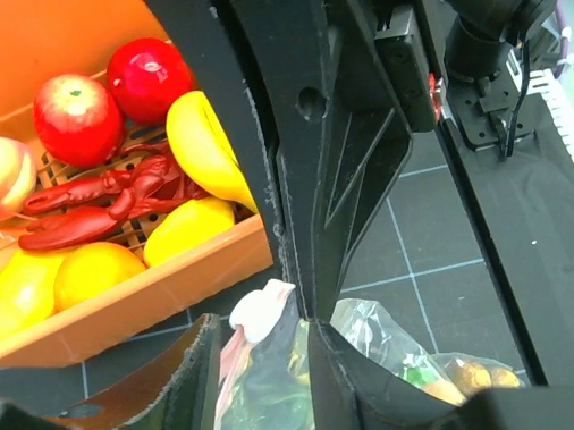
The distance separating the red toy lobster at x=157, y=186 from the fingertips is 27.6 cm.
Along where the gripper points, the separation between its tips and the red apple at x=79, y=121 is 27.2 cm.
